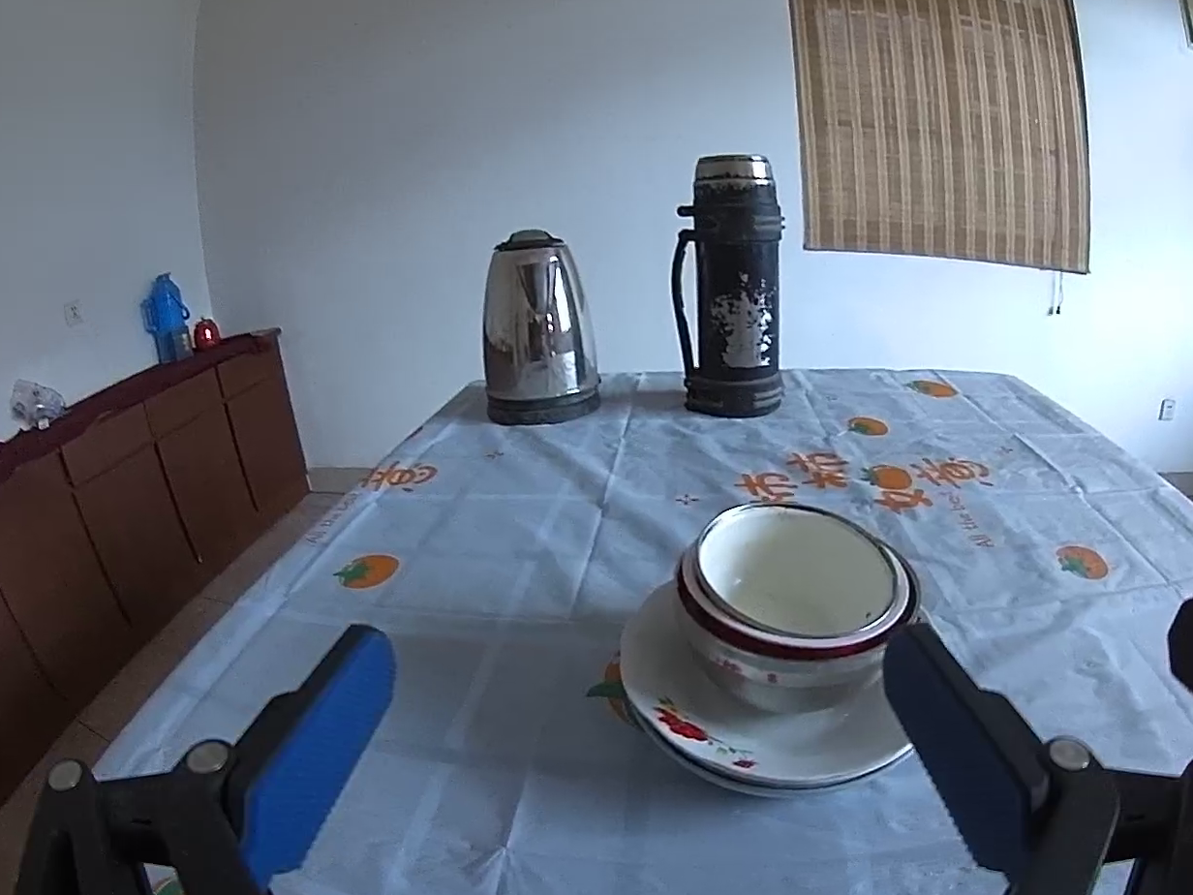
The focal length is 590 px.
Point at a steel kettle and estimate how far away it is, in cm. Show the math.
Position in the image: (542, 331)
Opposite edges: (482, 333), (590, 321)
Size in pixels = √((590 − 482)² + (333 − 321)²) = 109 px
Actual size ≈ 14.6 cm
Distance = focal length × actual size / size in pixels = 590 × 14.6 / 109 = 79.0 cm
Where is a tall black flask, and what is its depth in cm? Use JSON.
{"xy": [736, 288], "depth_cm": 69.0}
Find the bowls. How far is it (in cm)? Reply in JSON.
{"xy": [799, 602], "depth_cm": 31.1}
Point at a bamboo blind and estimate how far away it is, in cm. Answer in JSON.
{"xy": [939, 75], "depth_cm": 155.4}
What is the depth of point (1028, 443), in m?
0.630
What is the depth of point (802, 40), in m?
1.588
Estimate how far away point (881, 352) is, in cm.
196.5
